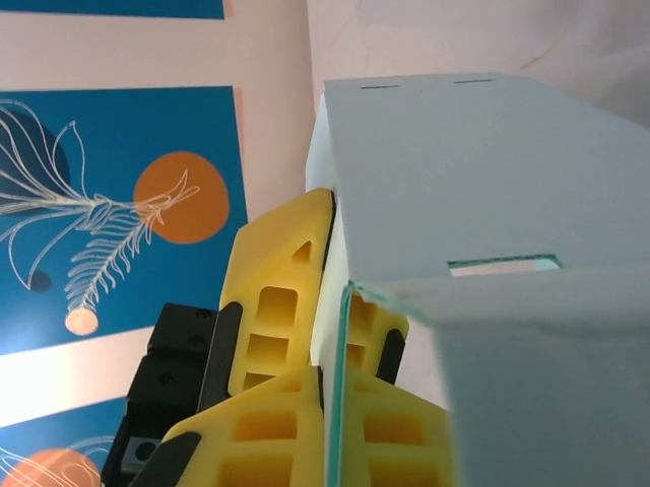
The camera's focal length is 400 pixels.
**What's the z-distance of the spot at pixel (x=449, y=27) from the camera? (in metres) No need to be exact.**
Roughly 0.36m from the viewpoint.

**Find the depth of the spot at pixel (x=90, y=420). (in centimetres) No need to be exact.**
The depth is 72cm.

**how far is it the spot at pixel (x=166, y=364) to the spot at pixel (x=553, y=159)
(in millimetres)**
My estimate is 139mm.

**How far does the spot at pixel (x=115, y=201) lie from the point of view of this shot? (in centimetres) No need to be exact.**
Roughly 67cm.

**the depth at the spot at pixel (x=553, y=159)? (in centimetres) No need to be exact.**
10cm.

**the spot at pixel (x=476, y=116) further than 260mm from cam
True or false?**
false

